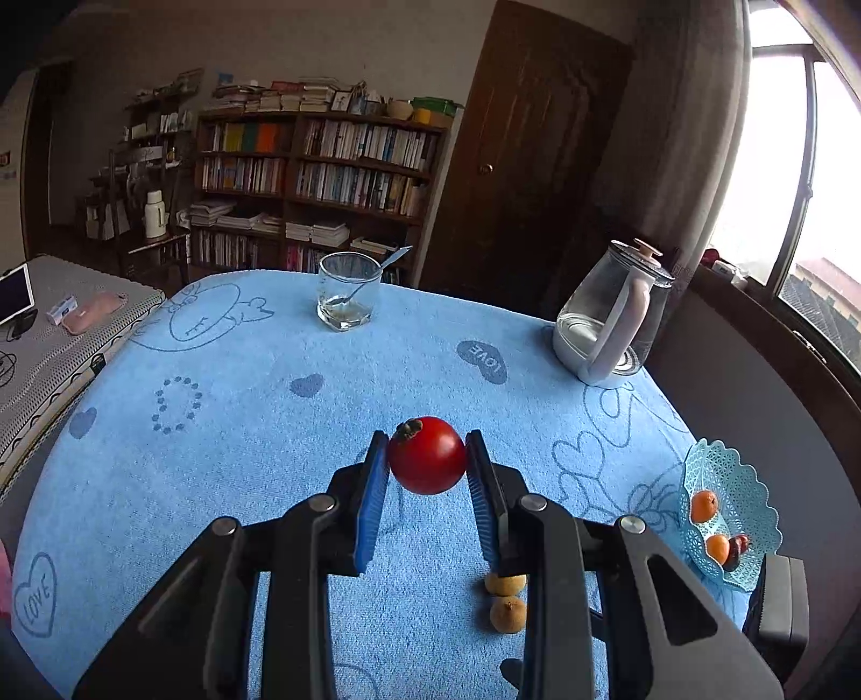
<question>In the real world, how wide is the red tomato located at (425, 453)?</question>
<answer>~28 millimeters</answer>
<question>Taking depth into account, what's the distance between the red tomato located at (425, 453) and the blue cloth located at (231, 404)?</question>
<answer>~221 millimeters</answer>
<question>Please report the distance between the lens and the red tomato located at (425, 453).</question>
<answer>~112 millimeters</answer>
